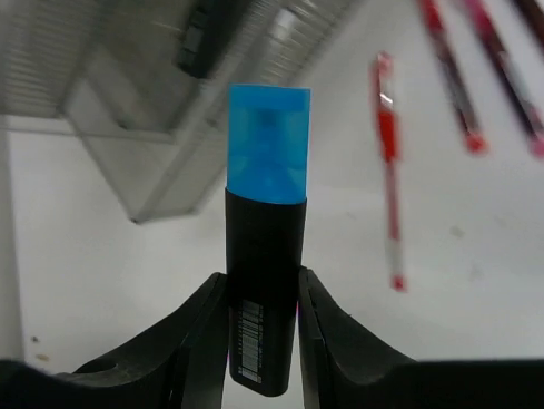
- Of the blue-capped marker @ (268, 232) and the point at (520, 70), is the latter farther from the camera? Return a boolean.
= true
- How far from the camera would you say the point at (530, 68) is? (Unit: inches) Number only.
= 9.3
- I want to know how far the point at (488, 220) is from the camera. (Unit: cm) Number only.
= 25.3
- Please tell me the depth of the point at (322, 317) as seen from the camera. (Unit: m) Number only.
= 0.099
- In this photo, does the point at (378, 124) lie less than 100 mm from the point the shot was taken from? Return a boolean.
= false
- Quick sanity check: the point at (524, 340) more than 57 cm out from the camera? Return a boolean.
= false
